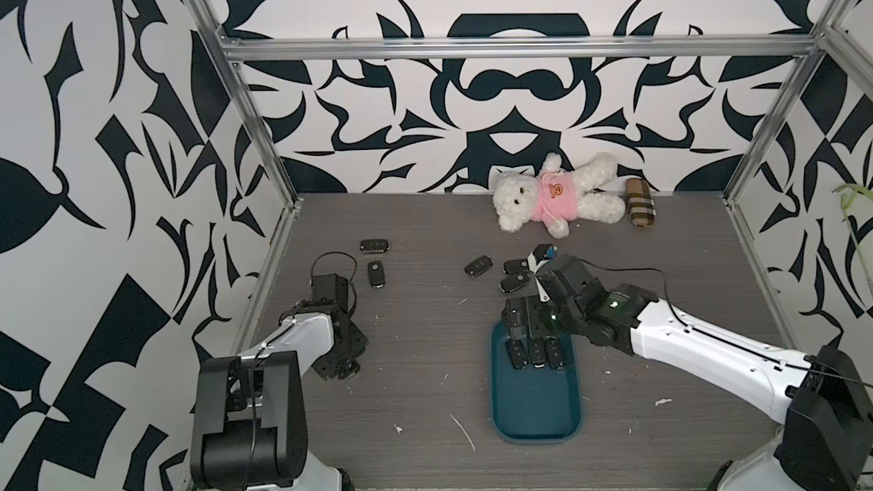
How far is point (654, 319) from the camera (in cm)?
56.3
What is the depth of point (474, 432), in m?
0.854
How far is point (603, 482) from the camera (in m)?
0.804
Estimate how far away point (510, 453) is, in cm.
83.1
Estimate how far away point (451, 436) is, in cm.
85.4
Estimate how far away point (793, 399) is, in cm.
44.5
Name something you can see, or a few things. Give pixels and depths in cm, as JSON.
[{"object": "black key fob tilted", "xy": [477, 266], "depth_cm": 106.3}, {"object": "brown plaid cylinder toy", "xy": [641, 207], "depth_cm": 115.6}, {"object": "teal plastic storage tray", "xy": [542, 406], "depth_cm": 87.5}, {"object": "white teddy bear pink shirt", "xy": [554, 197], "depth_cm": 111.7}]
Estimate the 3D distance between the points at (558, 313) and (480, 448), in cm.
31.8
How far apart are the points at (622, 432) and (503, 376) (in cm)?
24.0
